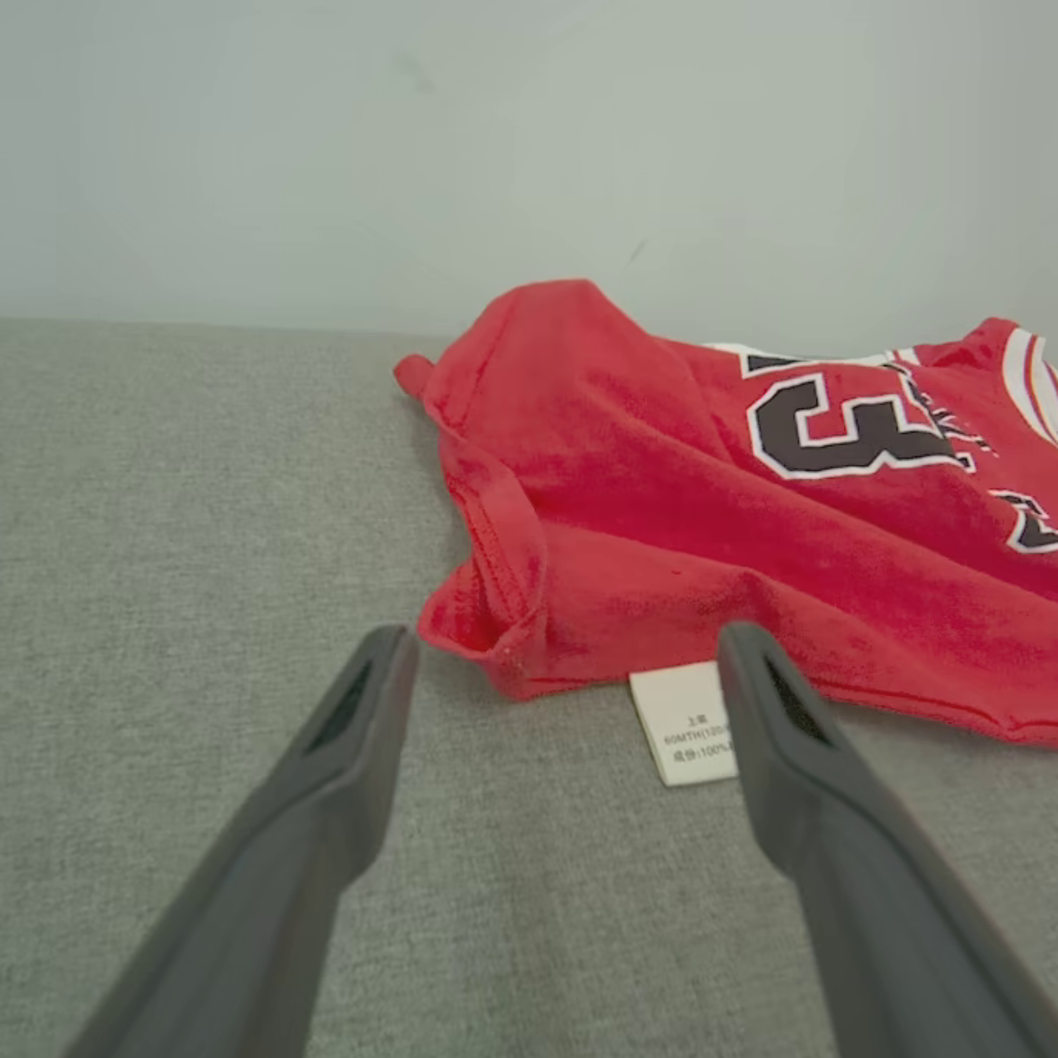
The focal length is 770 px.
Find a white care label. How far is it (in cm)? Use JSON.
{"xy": [681, 710], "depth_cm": 19.0}
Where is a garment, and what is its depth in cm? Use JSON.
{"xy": [873, 502], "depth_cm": 24.5}
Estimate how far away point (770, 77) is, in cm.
48.6
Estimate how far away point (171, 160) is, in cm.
42.7
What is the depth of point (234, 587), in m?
0.199
